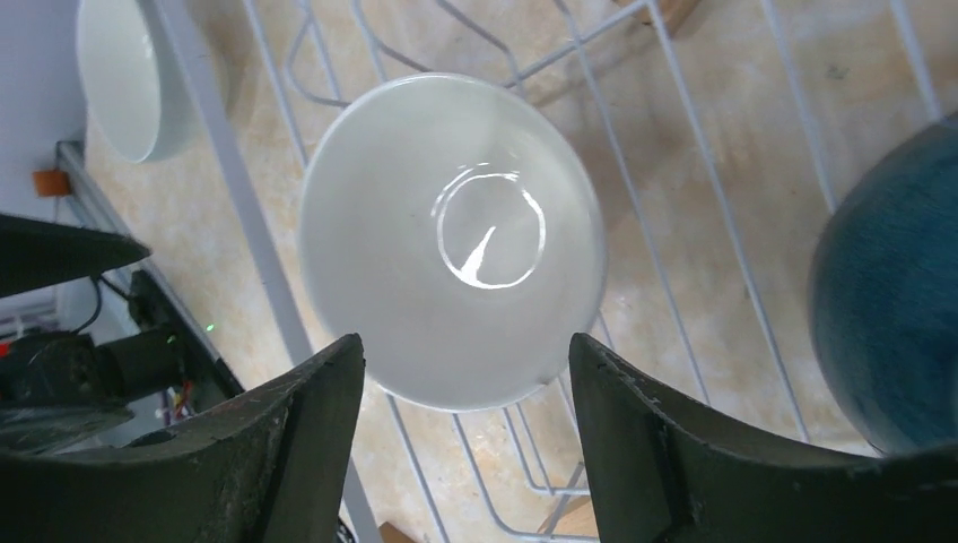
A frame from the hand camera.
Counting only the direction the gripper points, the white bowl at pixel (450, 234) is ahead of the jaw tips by 0.071 metres.
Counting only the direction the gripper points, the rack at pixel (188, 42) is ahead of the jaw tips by 0.109 metres.
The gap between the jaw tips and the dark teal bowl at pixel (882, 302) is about 0.104 metres.
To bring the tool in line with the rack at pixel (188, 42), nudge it left.
